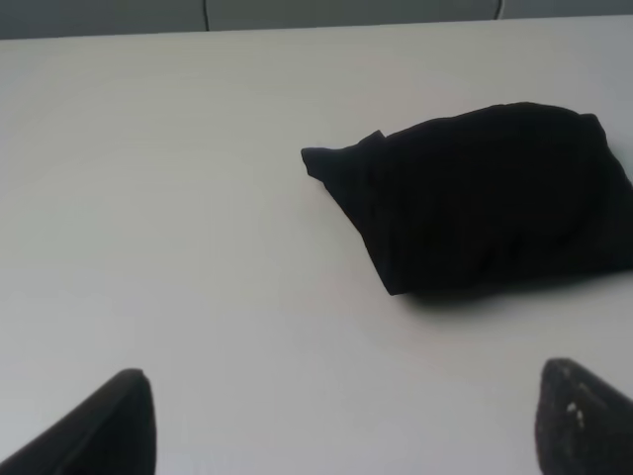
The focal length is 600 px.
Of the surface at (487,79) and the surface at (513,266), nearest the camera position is the surface at (513,266).
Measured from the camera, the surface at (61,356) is 41.6 centimeters away.
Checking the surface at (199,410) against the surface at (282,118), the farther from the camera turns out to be the surface at (282,118).
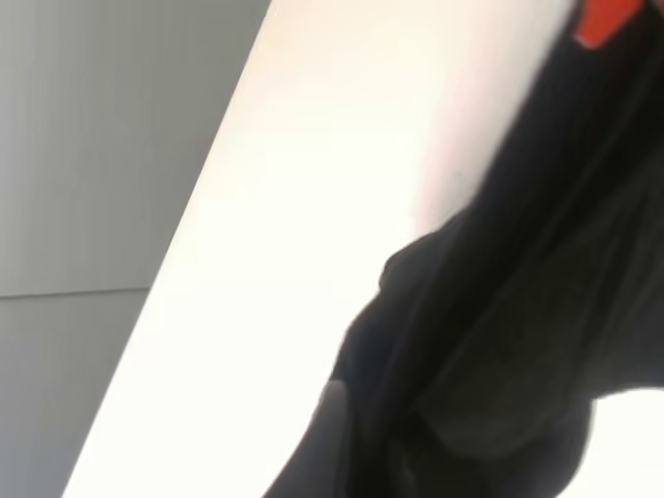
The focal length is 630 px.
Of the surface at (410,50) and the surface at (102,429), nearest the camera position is the surface at (410,50).
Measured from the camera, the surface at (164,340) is 51.1 centimeters away.
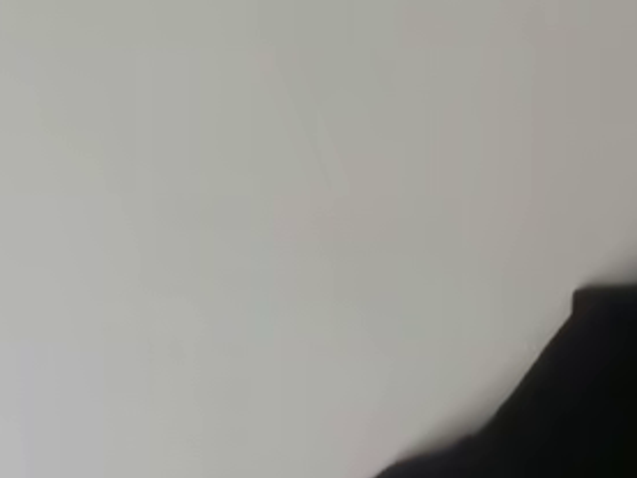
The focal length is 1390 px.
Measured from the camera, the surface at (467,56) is 26.2 centimeters away.
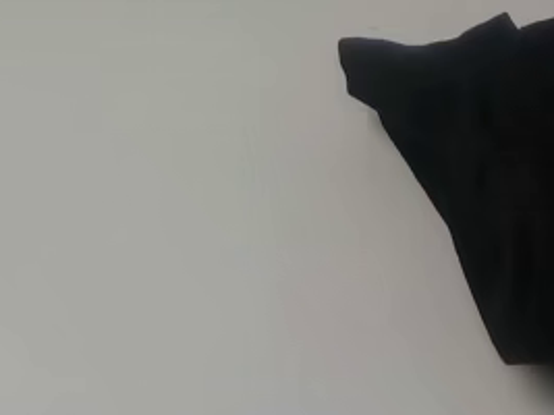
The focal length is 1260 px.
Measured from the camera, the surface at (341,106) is 53.1 centimeters away.
